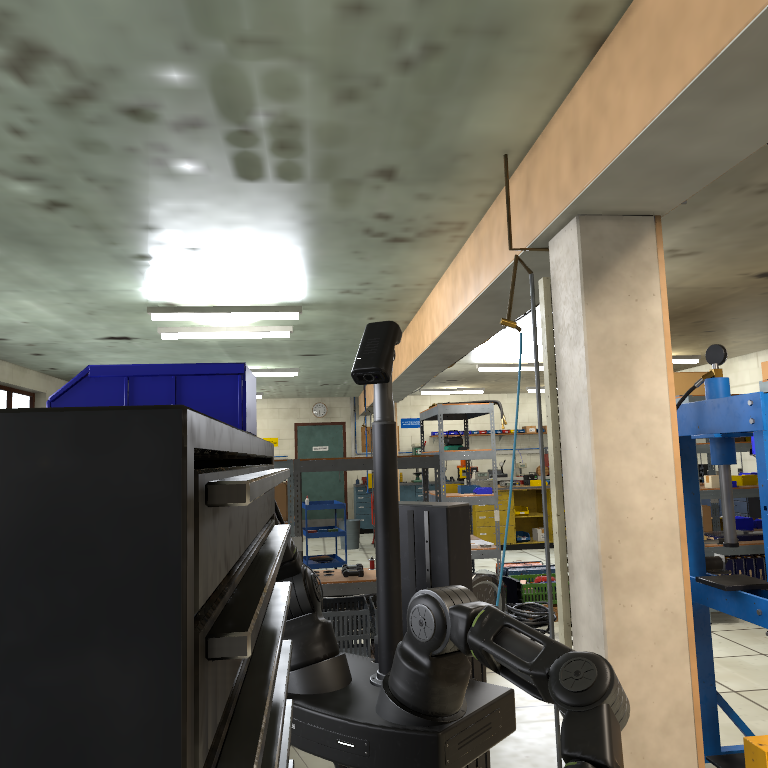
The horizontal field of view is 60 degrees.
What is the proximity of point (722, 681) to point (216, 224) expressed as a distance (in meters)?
3.88

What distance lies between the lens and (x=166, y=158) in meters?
2.70

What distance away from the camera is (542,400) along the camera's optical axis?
533.67 inches

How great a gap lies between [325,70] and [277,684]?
195.7 cm

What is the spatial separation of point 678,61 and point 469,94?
2.706ft

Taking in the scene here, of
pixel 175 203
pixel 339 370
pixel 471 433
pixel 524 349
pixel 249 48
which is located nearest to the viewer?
pixel 249 48

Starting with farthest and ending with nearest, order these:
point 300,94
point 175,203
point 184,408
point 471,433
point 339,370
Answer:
point 471,433, point 339,370, point 175,203, point 300,94, point 184,408

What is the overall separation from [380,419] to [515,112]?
5.085ft

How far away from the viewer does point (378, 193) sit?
10.242 feet

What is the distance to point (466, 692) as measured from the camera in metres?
1.28

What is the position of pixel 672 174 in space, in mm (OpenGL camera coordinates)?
(903, 656, -2085)

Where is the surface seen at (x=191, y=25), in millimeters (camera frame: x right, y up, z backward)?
(-545, 1015, -1886)

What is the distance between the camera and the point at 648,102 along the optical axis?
1761mm

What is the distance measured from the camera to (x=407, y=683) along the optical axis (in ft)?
3.77

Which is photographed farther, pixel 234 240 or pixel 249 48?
pixel 234 240

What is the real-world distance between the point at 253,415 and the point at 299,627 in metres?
0.81

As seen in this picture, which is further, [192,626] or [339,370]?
[339,370]

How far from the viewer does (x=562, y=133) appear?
2.36 meters

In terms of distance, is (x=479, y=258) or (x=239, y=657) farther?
(x=479, y=258)

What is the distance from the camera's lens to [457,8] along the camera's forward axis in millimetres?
1850

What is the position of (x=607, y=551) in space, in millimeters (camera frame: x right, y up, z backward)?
(761, -570, -2269)

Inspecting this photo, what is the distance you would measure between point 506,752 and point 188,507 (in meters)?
3.31

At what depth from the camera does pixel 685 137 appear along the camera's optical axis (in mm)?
1841
